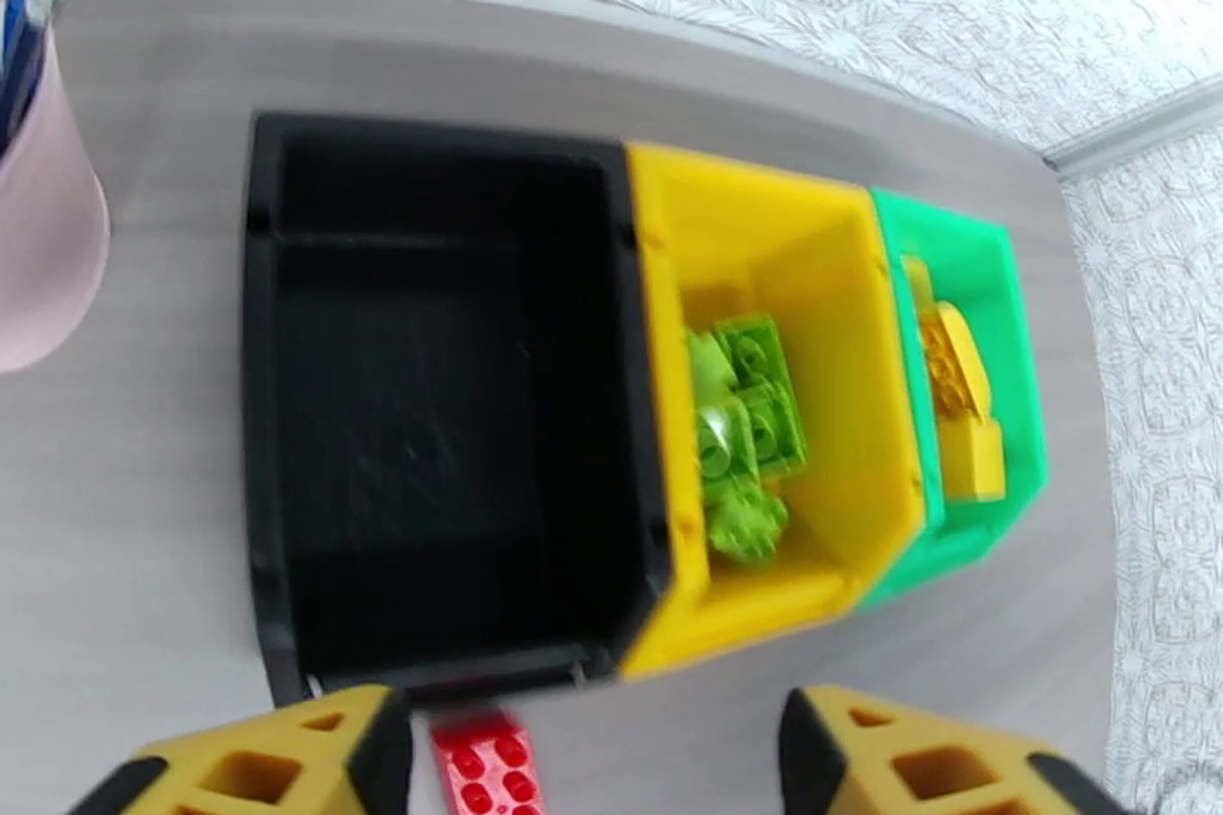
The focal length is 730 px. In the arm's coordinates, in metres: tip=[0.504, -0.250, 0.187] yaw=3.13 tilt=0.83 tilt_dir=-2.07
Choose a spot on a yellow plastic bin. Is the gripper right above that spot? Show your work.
Yellow plastic bin: pixel (733, 238)
Spot straight below the gripper: (355, 623)
Offset right in the picture ≈ 0.137 m
Offset up in the picture ≈ 0.154 m
Picture right, in the arm's axes = (cos(yaw), sin(yaw)) = (cos(3.13), sin(3.13)) = (-1.000, 0.012)
Picture up, in the arm's axes = (-sin(yaw), cos(yaw)) = (-0.012, -1.000)
Move = offset right × picture right + offset up × picture up = 0.137 × (-1.000, 0.012) + 0.154 × (-0.012, -1.000) = (-0.139, -0.152) m
New position = tip + move = (0.504, -0.250) + (-0.139, -0.152) = (0.365, -0.402) m
Length of the move = √((-0.139)² + (-0.152)²) = 0.206 m
Lined up (within 0.02 m)? 0.206 ≥ 0.02, so no
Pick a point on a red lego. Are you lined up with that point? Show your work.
Red lego: pixel (485, 764)
Spot straight below the gripper: (355, 623)
Offset right in the picture ≈ 0.044 m
Offset up in the picture ≈ -0.051 m
Picture right, in the arm's axes = (cos(yaw), sin(yaw)) = (cos(3.13), sin(3.13)) = (-1.000, 0.012)
Picture up, in the arm's axes = (-sin(yaw), cos(yaw)) = (-0.012, -1.000)
Move = offset right × picture right + offset up × picture up = 0.044 × (-1.000, 0.012) + (-0.051) × (-0.012, -1.000) = (-0.043, 0.052) m
New position = tip + move = (0.504, -0.250) + (-0.043, 0.052) = (0.461, -0.198) m
Length of the move = √((-0.043)² + 0.052²) = 0.067 m
Lined up (within 0.02 m)? 0.067 ≥ 0.02, so no
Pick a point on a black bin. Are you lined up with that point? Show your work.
Black bin: pixel (453, 458)
Spot straight below the gripper: (355, 623)
Offset right in the picture ≈ 0.034 m
Offset up in the picture ≈ 0.061 m
Picture right, in the arm's axes = (cos(yaw), sin(yaw)) = (cos(3.13), sin(3.13)) = (-1.000, 0.012)
Picture up, in the arm's axes = (-sin(yaw), cos(yaw)) = (-0.012, -1.000)
Move = offset right × picture right + offset up × picture up = 0.034 × (-1.000, 0.012) + 0.061 × (-0.012, -1.000) = (-0.035, -0.061) m
New position = tip + move = (0.504, -0.250) + (-0.035, -0.061) = (0.469, -0.311) m
Length of the move = √((-0.035)² + (-0.061)²) = 0.070 m
Lined up (within 0.02 m)? 0.070 ≥ 0.02, so no
